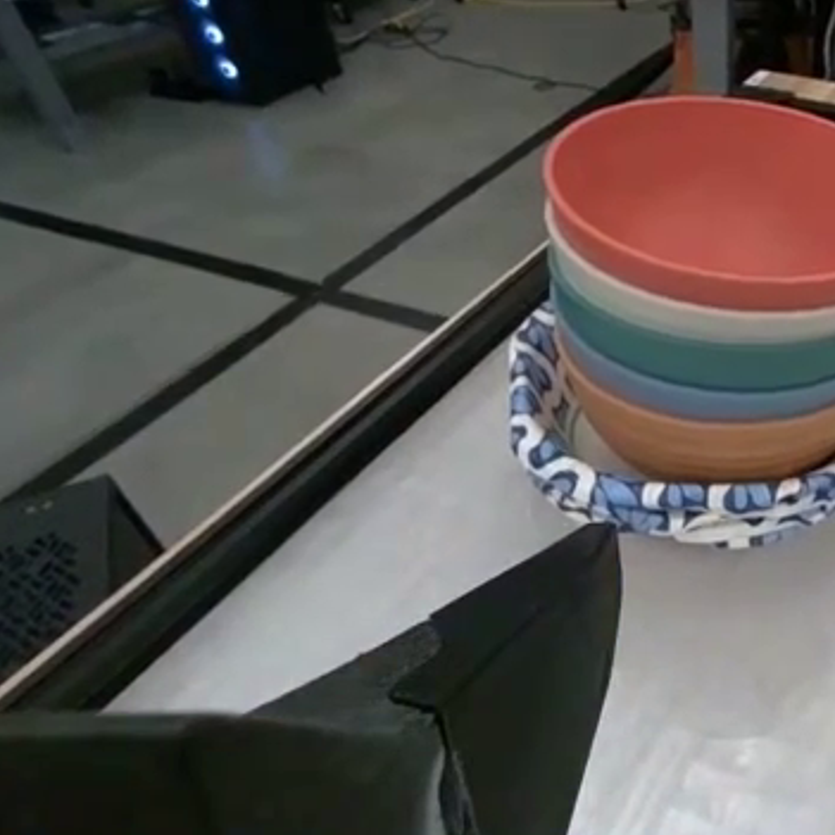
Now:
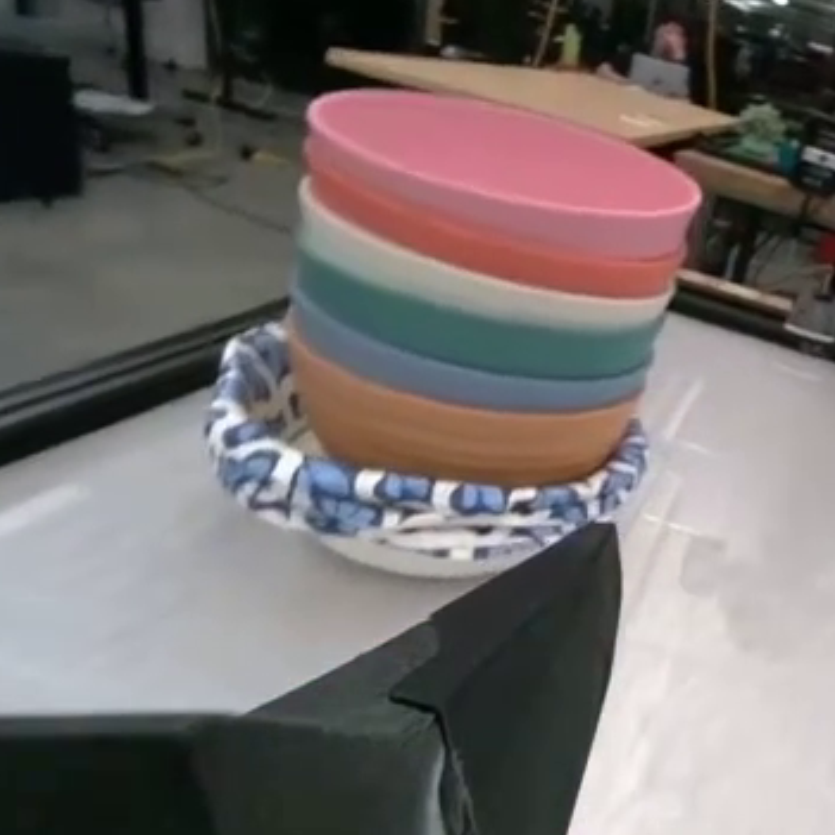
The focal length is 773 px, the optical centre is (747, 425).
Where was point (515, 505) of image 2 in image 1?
[781, 499]
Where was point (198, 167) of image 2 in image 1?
[422, 21]
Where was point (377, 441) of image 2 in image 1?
[649, 452]
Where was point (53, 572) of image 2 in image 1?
[431, 562]
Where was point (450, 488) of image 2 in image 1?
[722, 492]
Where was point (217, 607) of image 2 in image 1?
hidden
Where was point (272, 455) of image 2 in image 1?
[571, 476]
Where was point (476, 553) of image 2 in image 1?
[752, 541]
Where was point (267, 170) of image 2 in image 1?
[482, 10]
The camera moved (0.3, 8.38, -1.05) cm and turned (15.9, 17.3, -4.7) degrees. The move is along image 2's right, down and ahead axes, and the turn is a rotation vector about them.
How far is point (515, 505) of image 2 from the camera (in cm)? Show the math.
In image 1: (781, 499)
Lens distortion: small
Corrected for the turn = (781, 499) rotated by (-15.9, -17.3, 4.7) degrees = (519, 729)
Shift in y = 729 - 505 = 224 px
Pixels from centre = 729 - 425 = 304 px
Depth = (focal length · move down - pixels from centre · move ahead) / shift = (773 · 8.38 - 304 · (-1.05)) / 224 = (6477.74 - (-319.2)) / 224 = 6796.94 / 224 = 30.3 cm
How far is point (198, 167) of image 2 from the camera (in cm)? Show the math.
In image 1: (422, 21)
Lens distortion: too large to triangulate
Estimated depth ≈ 355.0 cm
